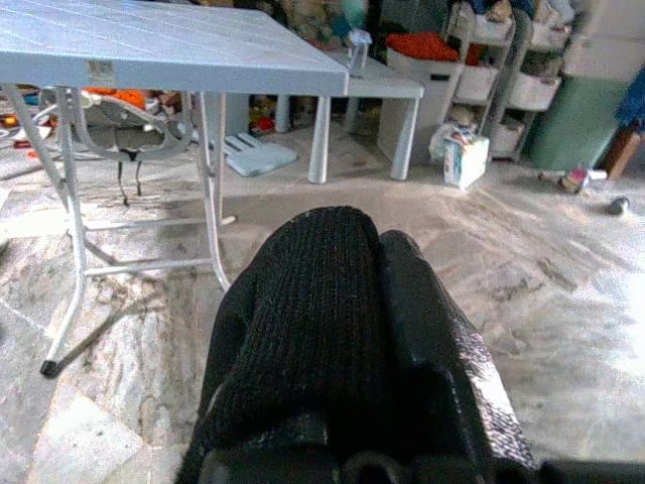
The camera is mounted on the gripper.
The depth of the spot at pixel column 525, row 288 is 139.0 cm.
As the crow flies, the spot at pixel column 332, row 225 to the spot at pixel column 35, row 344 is 119.0 cm.
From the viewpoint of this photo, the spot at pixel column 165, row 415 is 88.8 cm away.
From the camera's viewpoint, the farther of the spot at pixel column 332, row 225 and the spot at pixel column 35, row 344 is the spot at pixel column 35, row 344.
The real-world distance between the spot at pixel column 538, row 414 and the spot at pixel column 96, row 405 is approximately 102.5 cm.
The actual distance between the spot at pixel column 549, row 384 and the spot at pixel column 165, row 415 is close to 95.2 cm.
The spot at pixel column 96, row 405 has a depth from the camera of 89.2 cm.
